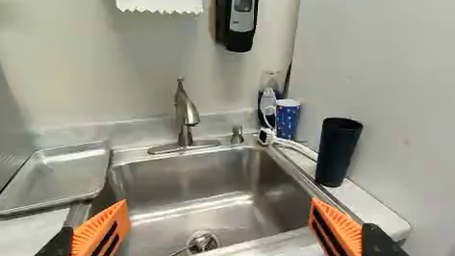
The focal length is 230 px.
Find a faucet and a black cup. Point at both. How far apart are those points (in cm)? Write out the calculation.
Faucet: pixel (187, 115), depth ≈ 57.6 cm
Black cup: pixel (341, 133), depth ≈ 54.0 cm
Offset across the image ≈ 37.0 cm
Depth offset = 57.6 − 54.0 = 3.6 cm
Straight-line distance = √(offset across the image² + depth offset²) = √(37.0² + 3.6²) = 37.2 cm
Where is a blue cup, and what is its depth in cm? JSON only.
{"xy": [288, 107], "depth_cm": 79.3}
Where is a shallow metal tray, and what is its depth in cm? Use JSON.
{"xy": [65, 174], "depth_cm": 70.1}
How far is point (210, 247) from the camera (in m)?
0.710
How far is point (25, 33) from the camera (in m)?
0.644
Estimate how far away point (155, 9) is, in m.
0.541
